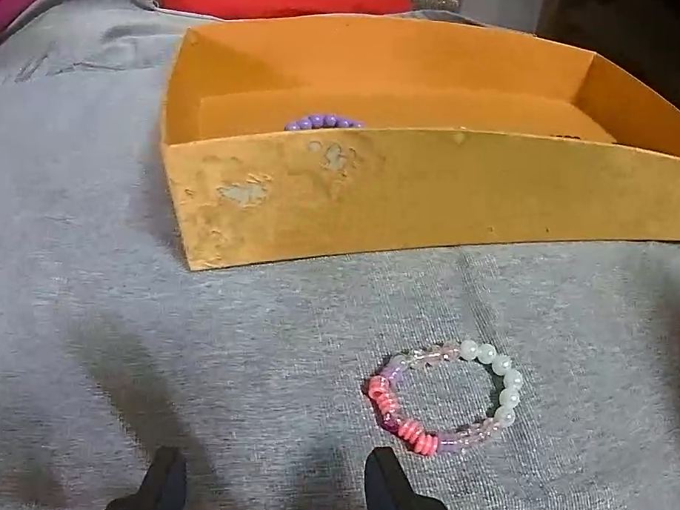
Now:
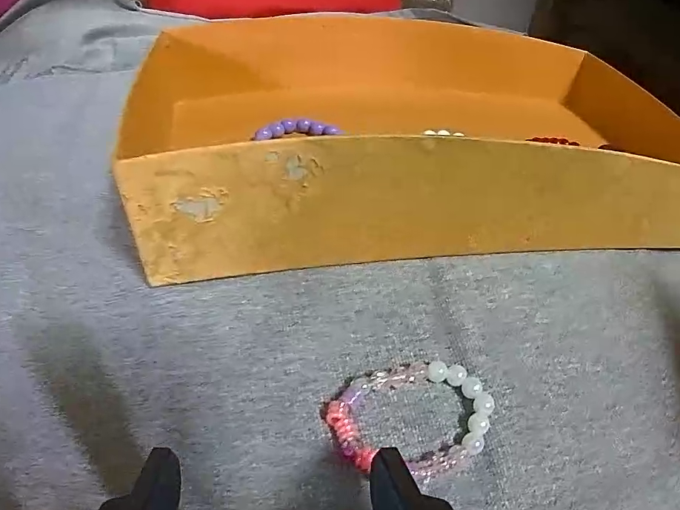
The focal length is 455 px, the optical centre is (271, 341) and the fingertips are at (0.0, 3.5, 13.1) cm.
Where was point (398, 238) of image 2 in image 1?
[427, 227]
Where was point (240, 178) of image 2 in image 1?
[283, 165]
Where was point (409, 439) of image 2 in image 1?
[445, 413]
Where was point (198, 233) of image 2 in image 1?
[241, 218]
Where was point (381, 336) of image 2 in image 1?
[414, 317]
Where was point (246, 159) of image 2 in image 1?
[289, 147]
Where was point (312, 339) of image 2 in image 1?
[349, 321]
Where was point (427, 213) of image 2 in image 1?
[454, 202]
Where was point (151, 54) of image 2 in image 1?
[181, 50]
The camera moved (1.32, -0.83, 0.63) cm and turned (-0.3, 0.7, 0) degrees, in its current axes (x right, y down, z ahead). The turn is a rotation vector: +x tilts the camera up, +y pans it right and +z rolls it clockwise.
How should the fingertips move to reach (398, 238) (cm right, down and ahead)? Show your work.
Match in image 1: (427, 227)
Lens distortion: too large to triangulate
Depth ≈ 18.0 cm
Right of the camera ≈ 5.2 cm
Down from the camera ≈ -4.3 cm
From the fingertips = (right, down, depth) - fingertips = (5.2, -4.3, 18.0) - (0.0, 3.5, 13.1) = (5.2, -7.8, 4.9) cm
Between the fingers? no
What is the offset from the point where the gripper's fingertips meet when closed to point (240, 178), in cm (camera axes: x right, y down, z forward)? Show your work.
Match in image 1: (283, 165)
Lens distortion: too large to triangulate
Depth ≈ 14.9 cm
Right of the camera ≈ -1.1 cm
Down from the camera ≈ -5.6 cm
From the fingertips = (right, down, depth) - fingertips = (-1.1, -5.6, 14.9) - (0.0, 3.5, 13.1) = (-1.1, -9.1, 1.8) cm
Between the fingers? no
